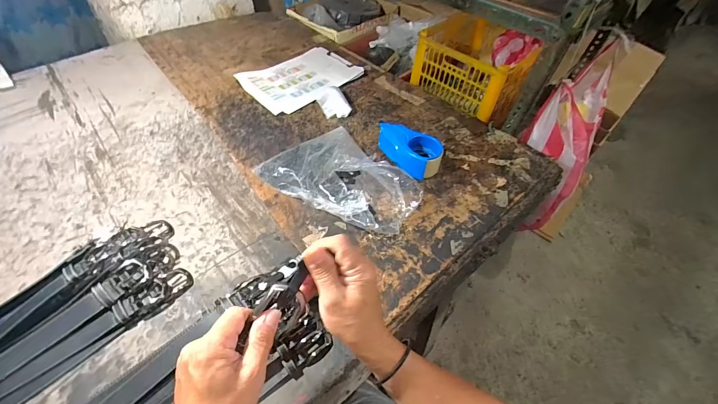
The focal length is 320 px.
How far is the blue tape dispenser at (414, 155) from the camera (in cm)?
74.0
